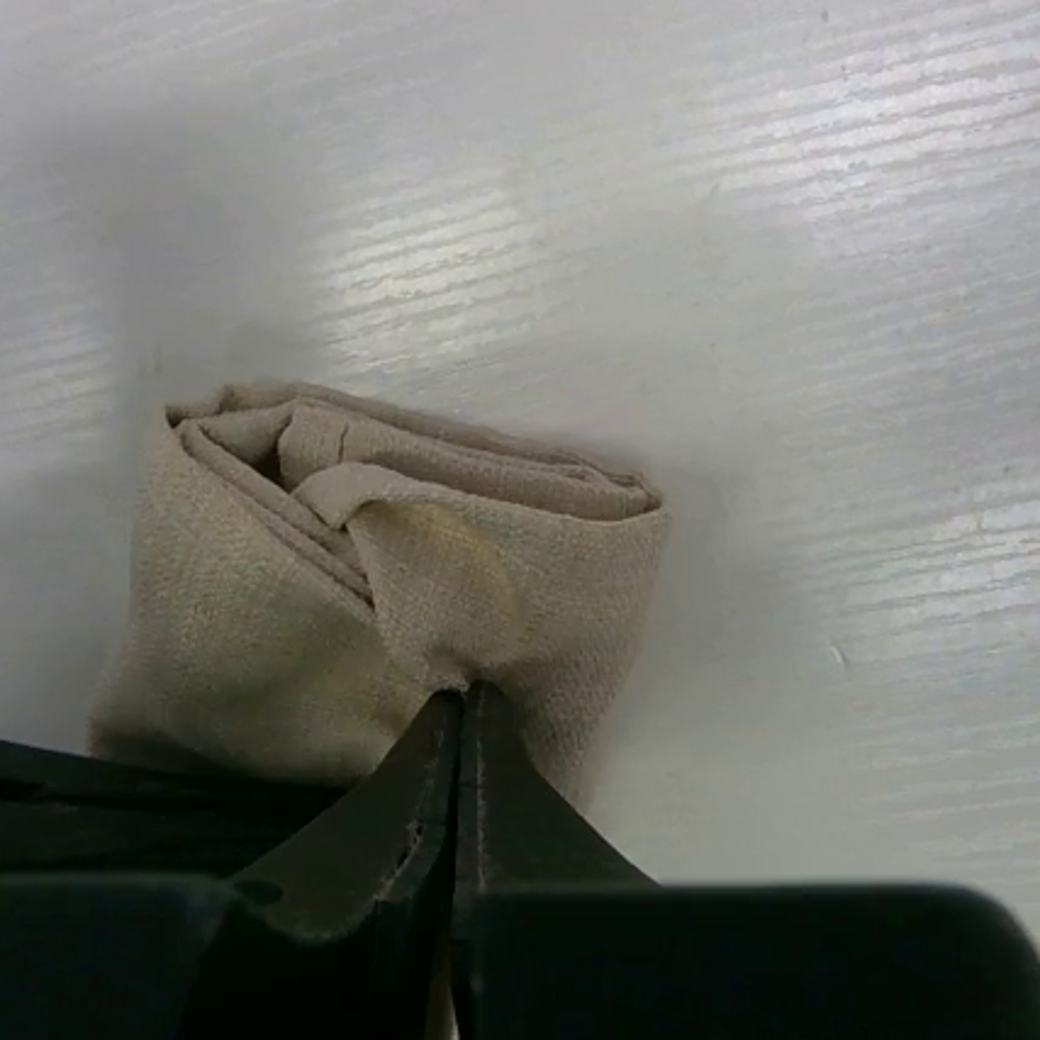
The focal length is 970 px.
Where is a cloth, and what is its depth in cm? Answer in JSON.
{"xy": [347, 558], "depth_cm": 14.7}
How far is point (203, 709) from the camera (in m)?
0.16
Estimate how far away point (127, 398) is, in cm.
16.8
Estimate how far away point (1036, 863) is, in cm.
16.6
